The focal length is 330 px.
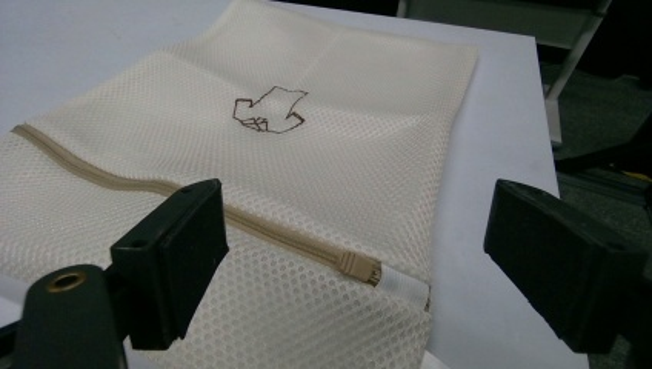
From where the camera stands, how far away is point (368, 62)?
332 mm

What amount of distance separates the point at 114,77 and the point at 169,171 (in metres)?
0.146

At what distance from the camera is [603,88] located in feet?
4.771

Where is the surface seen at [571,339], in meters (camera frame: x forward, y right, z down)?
(0.070, 0.052, 0.033)

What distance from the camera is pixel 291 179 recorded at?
0.221 metres

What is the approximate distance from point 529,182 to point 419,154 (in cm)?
7.5

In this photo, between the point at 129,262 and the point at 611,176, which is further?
the point at 611,176

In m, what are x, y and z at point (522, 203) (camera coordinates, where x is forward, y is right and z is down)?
(0.084, 0.050, 0.005)

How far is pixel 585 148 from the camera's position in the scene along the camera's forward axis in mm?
1174

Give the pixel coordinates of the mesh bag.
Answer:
[308, 168]

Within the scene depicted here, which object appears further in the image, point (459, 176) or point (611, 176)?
point (611, 176)

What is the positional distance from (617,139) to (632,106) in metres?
0.285

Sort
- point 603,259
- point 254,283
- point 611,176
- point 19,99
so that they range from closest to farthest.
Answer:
point 603,259
point 254,283
point 19,99
point 611,176

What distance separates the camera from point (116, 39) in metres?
0.369

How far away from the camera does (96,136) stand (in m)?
0.247

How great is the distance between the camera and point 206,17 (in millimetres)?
413

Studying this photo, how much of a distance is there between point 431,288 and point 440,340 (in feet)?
0.083

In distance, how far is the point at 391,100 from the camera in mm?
286
